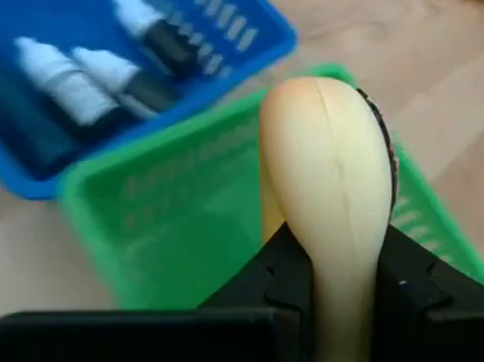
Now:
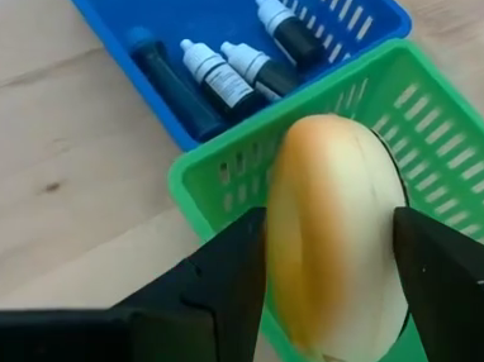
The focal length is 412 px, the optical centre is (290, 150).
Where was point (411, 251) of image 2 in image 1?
on the gripper
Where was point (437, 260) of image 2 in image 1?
on the gripper
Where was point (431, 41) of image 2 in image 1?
[302, 47]
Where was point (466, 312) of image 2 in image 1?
on the gripper
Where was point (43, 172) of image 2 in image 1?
out of view
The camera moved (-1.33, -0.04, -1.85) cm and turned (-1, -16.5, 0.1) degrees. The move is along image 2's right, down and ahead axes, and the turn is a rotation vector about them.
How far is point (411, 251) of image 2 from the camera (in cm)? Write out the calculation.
Match in image 1: it moves with the camera, so can't triangulate
Estimated depth ~ 9.3 cm
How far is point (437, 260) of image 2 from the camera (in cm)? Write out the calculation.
Match in image 1: it moves with the camera, so can't triangulate
Estimated depth ~ 8.1 cm
